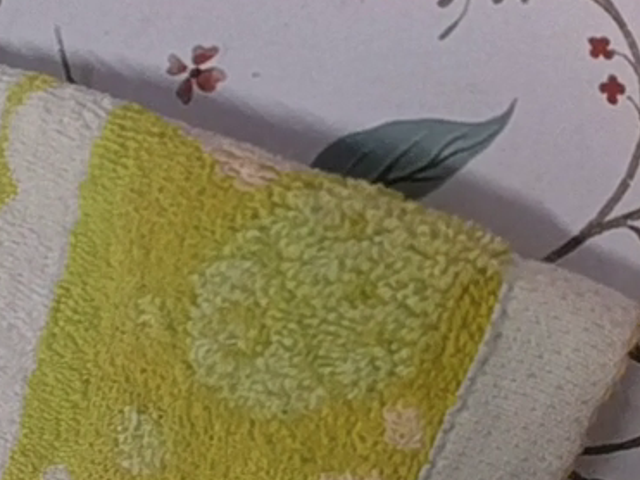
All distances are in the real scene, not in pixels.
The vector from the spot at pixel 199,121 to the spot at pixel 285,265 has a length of 3.1 cm.
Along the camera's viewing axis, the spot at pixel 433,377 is 8.0 cm out.
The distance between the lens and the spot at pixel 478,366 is 7.9 cm.
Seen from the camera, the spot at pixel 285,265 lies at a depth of 8.6 cm.
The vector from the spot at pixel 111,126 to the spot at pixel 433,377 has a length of 6.6 cm.
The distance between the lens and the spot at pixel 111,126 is 9.5 cm.
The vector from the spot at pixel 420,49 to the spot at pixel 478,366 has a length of 4.9 cm.
